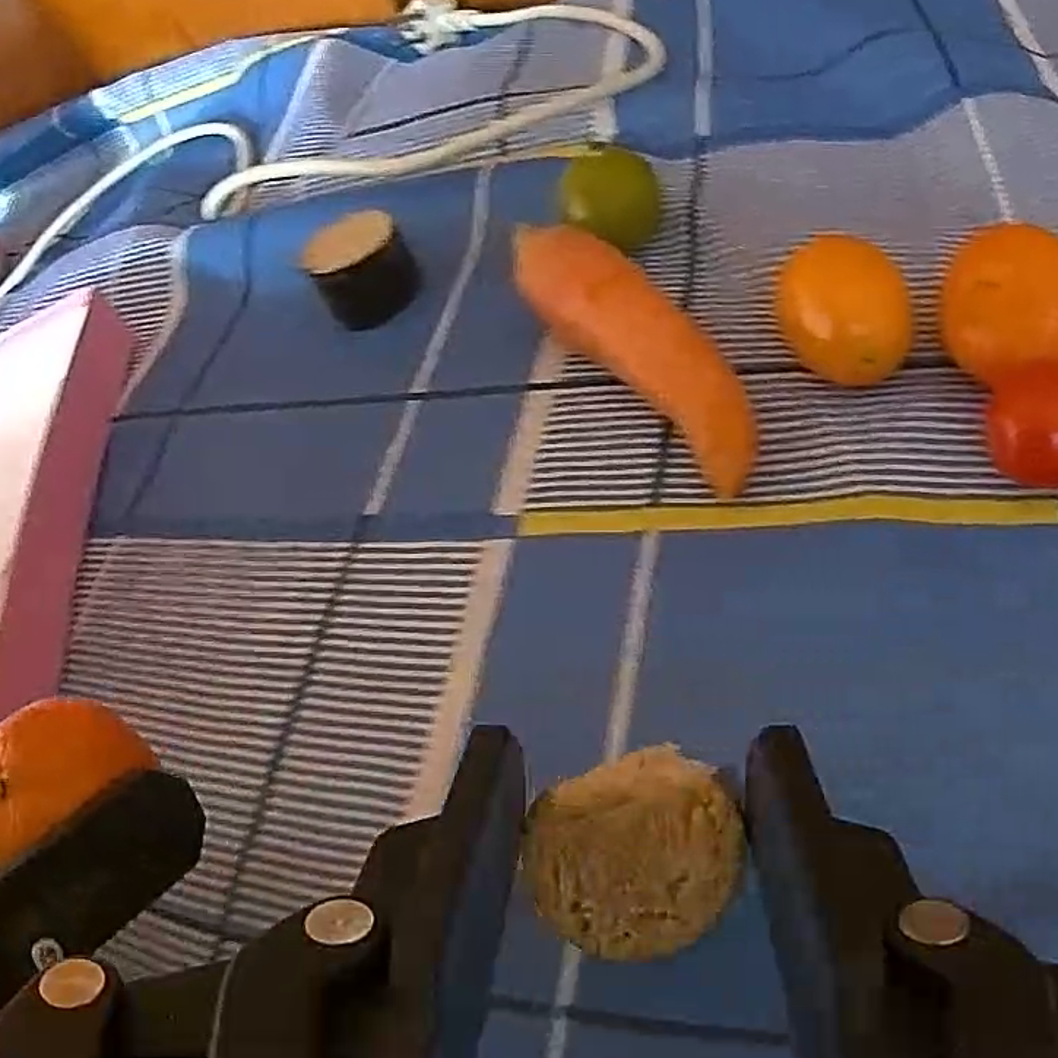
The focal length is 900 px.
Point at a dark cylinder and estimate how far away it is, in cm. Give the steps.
Position in the image: (358, 271)
Endpoints: (320, 296), (406, 242)
Size in pixels = √((406 − 320)² + (296 − 242)²) = 102 px
Real size ≈ 3.2 cm
Distance from the camera = focal length × real size ÷ size in pixels = 900 × 3.2 ÷ 102 = 28.2 cm
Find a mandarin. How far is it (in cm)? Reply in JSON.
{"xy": [44, 782], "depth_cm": 11.5}
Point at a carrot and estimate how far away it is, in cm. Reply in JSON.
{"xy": [637, 354], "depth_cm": 21.6}
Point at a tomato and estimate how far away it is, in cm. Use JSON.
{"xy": [1051, 423], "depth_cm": 17.2}
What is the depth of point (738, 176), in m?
0.272
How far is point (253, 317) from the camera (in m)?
0.302
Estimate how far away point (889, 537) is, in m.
0.185
